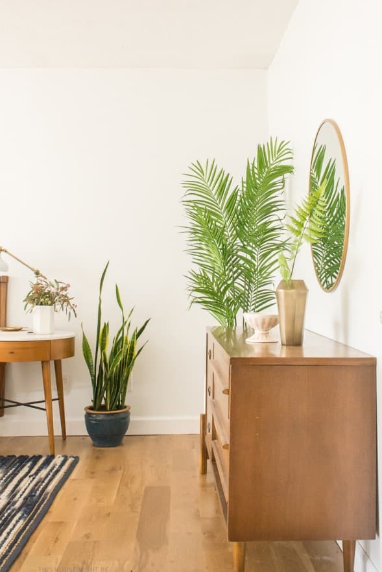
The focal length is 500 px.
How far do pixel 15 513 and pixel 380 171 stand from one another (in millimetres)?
2188

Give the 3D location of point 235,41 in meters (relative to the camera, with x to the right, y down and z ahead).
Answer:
(0.31, -1.71, 3.48)

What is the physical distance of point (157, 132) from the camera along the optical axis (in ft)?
12.7

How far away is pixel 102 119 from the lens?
3877 millimetres

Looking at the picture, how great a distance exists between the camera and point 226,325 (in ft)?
9.72

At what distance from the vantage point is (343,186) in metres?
2.11

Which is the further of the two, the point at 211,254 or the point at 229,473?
the point at 211,254

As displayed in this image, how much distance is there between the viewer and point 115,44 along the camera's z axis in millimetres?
3526

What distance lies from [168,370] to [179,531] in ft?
5.44

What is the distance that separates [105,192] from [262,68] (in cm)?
157

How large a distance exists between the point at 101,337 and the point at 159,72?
6.88 ft

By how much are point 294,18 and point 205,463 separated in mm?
2762

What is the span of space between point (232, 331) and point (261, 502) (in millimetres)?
1120

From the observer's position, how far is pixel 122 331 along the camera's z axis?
3.49m

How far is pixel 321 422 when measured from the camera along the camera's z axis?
1723 millimetres

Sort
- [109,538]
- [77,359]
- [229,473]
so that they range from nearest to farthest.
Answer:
[229,473] < [109,538] < [77,359]

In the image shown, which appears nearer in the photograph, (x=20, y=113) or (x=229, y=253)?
(x=229, y=253)

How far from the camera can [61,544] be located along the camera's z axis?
2.12 meters

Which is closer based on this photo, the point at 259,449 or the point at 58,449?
the point at 259,449

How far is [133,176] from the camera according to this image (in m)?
3.86

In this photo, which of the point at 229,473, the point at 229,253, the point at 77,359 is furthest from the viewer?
the point at 77,359

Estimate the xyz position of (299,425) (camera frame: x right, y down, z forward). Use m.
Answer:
(0.37, 0.48, 1.72)

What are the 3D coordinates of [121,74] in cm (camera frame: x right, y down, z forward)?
(-54, -164, 389)
